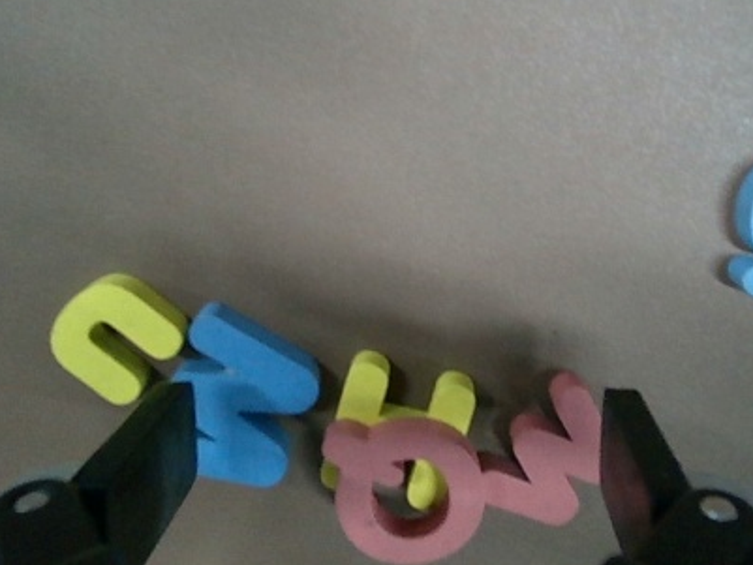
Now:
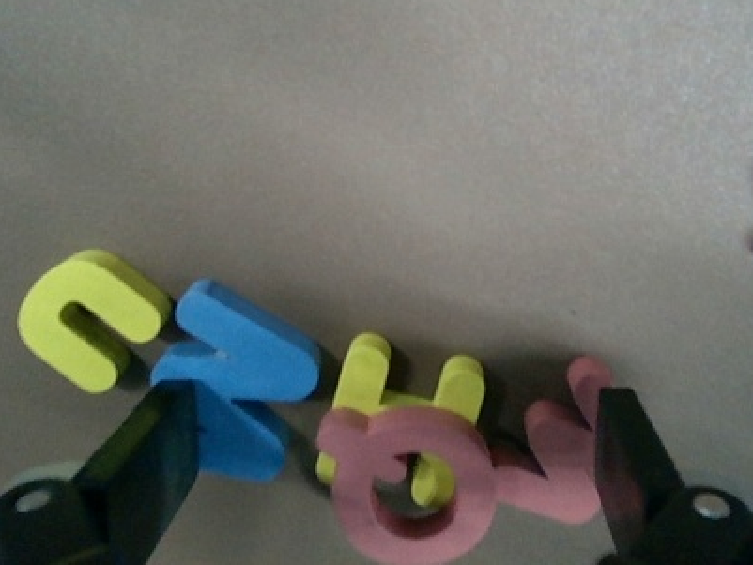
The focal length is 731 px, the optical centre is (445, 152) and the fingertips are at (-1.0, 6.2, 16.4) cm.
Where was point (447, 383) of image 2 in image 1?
[440, 396]
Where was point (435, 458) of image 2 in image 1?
[429, 464]
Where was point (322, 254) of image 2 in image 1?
[323, 277]
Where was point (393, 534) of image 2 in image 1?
[390, 533]
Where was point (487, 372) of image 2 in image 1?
[476, 386]
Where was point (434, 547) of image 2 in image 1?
[428, 545]
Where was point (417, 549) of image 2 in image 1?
[413, 547]
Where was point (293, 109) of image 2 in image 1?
[292, 128]
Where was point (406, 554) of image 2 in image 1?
[402, 552]
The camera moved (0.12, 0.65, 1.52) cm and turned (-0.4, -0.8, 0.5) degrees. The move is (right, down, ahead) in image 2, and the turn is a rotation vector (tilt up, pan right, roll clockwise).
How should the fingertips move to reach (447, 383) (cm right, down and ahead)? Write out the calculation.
Same point in image 1: (440, 396)
Lens distortion: small
Corrected for the turn = (440, 396) rotated by (0.4, 0.8, -0.5) degrees = (452, 390)
Shift in y = 390 − 383 = 7 px, too small to triangulate
Depth ≈ 14.7 cm
Right of the camera = (x − centre x) × depth / focal length = (447 − 445) × 14.7 / 731 = 0.0 cm
Down from the camera = (y − centre y) × depth / focal length = (383 − 152) × 14.7 / 731 = 4.6 cm
Offset = (right, down, depth) − fingertips = (0.0, 4.6, 14.7) − (-1.0, 6.2, 16.4) = (1.0, -1.6, -1.7) cm
Between the fingers? maybe
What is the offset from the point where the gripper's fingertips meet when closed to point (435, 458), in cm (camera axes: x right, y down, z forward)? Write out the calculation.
Same point in image 1: (429, 464)
Lens distortion: small
Corrected for the turn = (429, 464) rotated by (0.4, 0.8, -0.5) degrees = (442, 458)
Shift in x = 442 − 435 = 7 px, too small to triangulate
Depth ≈ 14.7 cm
Right of the camera = (x − centre x) × depth / focal length = (435 − 445) × 14.7 / 731 = -0.2 cm
Down from the camera = (y − centre y) × depth / focal length = (458 − 152) × 14.7 / 731 = 6.2 cm
Offset = (right, down, depth) − fingertips = (-0.2, 6.2, 14.7) − (-1.0, 6.2, 16.4) = (0.8, 0.0, -1.7) cm
Between the fingers? yes
